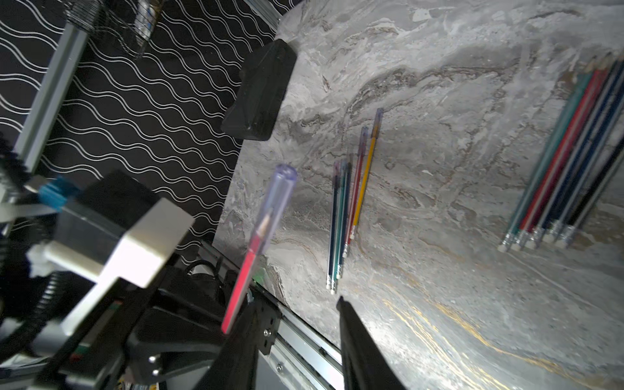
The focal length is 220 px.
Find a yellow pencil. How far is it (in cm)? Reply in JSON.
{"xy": [380, 110], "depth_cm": 34.4}
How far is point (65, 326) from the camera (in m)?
0.12
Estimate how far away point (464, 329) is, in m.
0.21
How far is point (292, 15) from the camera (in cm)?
66.1
